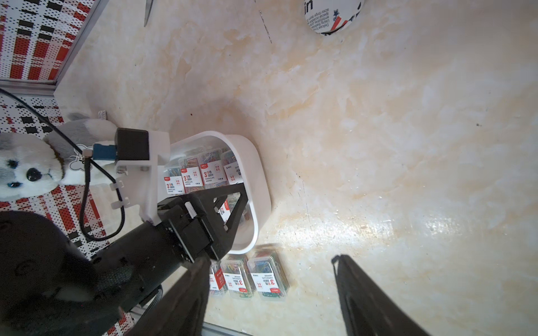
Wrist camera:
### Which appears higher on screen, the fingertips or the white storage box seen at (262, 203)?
the white storage box seen at (262, 203)

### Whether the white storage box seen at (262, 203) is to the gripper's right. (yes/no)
no

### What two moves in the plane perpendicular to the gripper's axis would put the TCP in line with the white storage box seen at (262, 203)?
1.3 centimetres to the left; 7.6 centimetres down

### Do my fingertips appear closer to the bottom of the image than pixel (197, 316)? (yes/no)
no

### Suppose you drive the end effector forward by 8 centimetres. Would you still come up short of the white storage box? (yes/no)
yes

